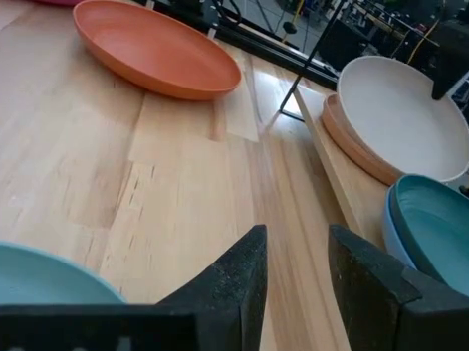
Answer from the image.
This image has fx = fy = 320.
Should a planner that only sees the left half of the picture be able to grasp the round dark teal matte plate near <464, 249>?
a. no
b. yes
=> a
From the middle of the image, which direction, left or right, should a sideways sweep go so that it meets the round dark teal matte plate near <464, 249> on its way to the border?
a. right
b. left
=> a
